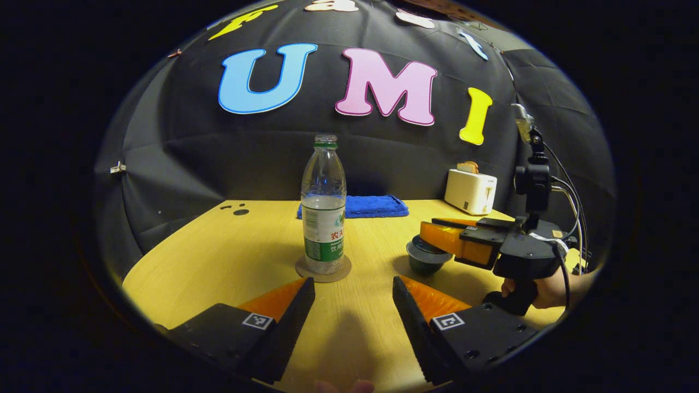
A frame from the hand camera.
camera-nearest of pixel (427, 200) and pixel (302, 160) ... pixel (302, 160)
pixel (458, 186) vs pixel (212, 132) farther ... pixel (458, 186)
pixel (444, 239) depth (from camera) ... 19.6 cm
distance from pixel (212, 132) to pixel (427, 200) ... 86.3 cm
